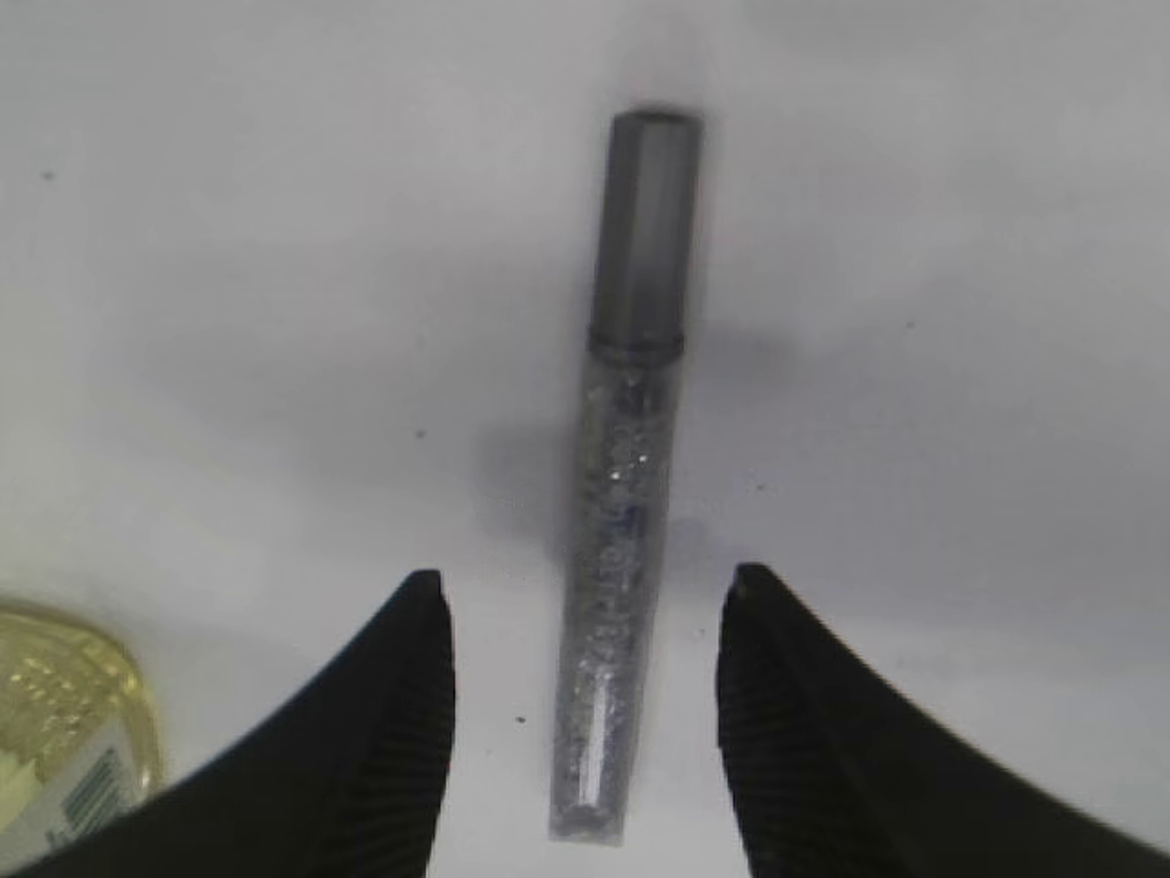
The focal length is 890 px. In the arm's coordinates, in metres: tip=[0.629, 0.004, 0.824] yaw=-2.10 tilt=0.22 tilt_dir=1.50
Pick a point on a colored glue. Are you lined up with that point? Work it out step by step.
Colored glue: at (622, 551)
Going straight down, the gripper lands at: (600, 521)
Offset right in the picture ≈ 0.003 m
Offset up in the picture ≈ -0.005 m
Picture right, in the arm's axes = (cos(yaw), sin(yaw)) = (cos(-2.10), sin(-2.10)) = (-0.505, -0.863)
Picture up, in the arm's axes = (-sin(yaw), cos(yaw)) = (0.863, -0.505)
Move = offset right × picture right + offset up × picture up = 0.003 × (-0.505, -0.863) + (-0.005) × (0.863, -0.505) = (-0.006, 0.000) m
Target = tip + move = (0.629, 0.004) + (-0.006, 0.000) = (0.623, 0.004) m
Length of the move = √((-0.006)² + 0.000²) = 0.006 m
Lined up (within 0.02 m)? 0.006 < 0.02, so yes
